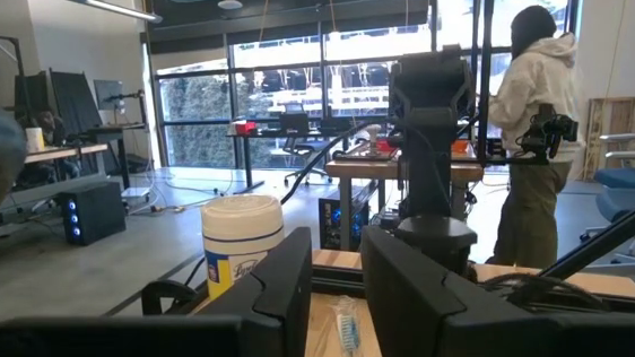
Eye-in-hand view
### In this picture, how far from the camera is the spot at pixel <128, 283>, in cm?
Around 249.2 cm.

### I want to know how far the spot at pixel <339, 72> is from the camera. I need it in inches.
Around 188.8 in.

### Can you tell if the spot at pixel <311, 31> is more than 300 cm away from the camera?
Yes.

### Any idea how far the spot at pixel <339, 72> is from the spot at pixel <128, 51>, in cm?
Around 314.2 cm.

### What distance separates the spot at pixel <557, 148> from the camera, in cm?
Around 174.2 cm.

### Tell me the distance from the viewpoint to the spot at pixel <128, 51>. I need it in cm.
Around 525.4 cm.

